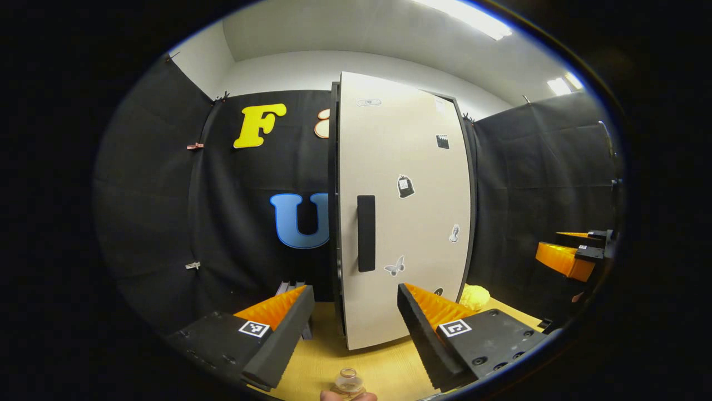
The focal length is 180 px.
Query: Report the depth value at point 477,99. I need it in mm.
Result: 927 millimetres
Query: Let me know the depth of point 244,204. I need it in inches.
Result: 29.6 inches
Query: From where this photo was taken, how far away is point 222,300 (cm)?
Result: 67.9 centimetres
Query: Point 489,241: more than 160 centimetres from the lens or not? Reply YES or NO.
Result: NO
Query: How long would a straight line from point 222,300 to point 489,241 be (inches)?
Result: 65.8 inches
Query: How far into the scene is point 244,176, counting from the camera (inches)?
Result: 29.7 inches
